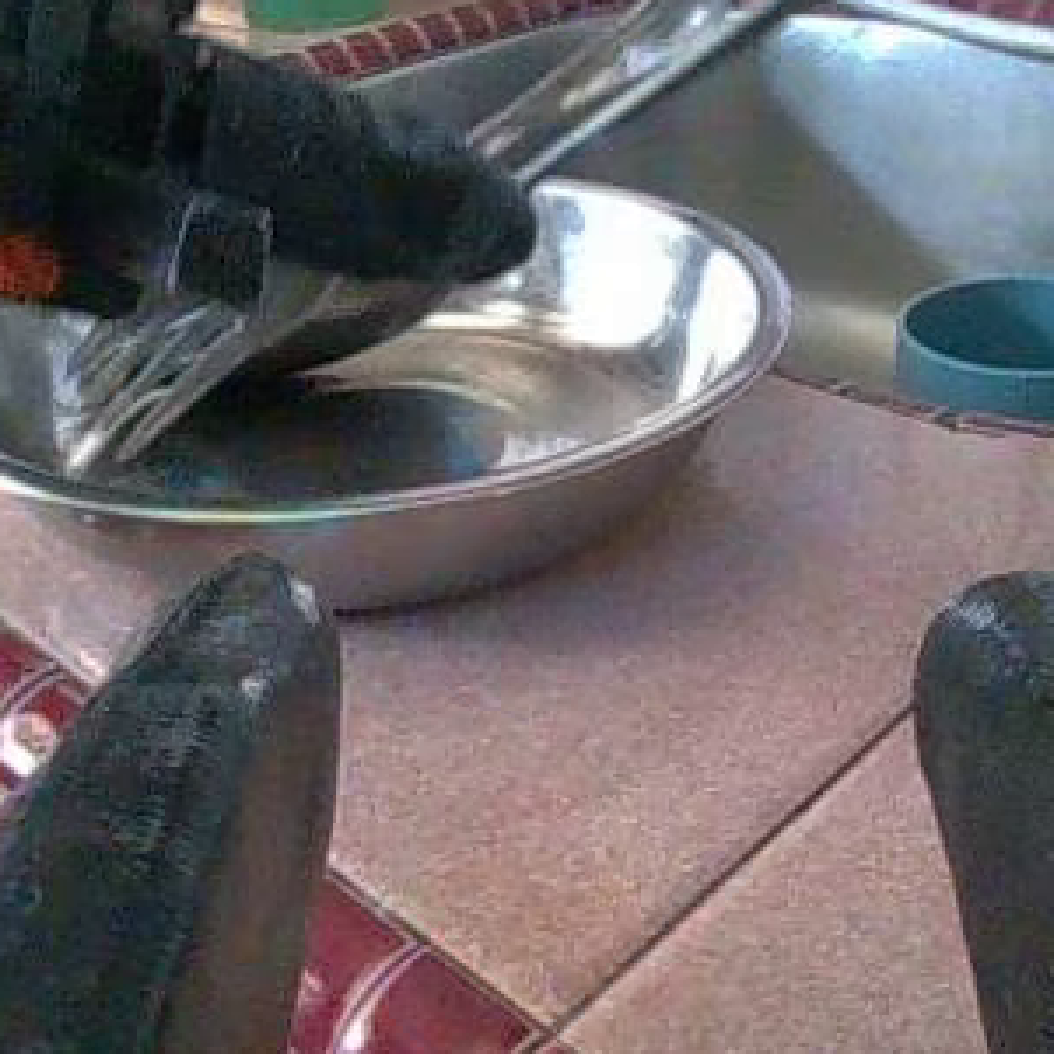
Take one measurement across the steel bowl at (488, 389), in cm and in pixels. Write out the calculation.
Physical size ≈ 12.6 cm
Opposite edges: (7, 489), (782, 329)
Size in the image = √((782 − 7)² + (489 − 329)²) = 791 px
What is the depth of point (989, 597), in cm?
9.7
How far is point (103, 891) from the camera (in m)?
0.06
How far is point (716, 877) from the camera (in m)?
0.17
